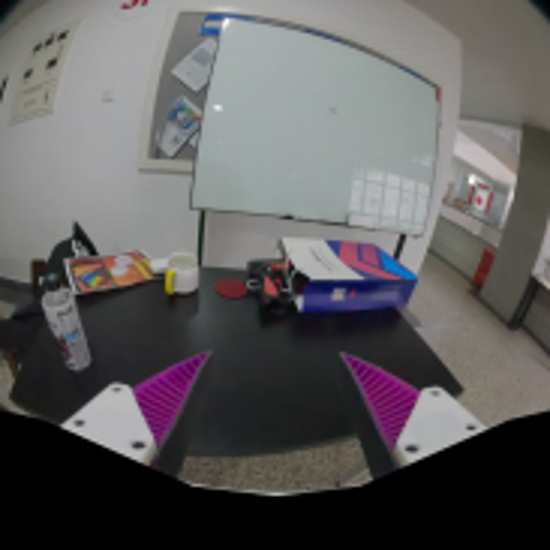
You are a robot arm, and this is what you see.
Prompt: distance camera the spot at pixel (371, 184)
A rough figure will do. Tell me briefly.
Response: Estimated at 1.11 meters.

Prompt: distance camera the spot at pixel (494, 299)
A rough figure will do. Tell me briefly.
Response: Estimated at 2.62 meters.

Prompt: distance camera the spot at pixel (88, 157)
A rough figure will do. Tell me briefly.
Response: Estimated at 1.12 meters.

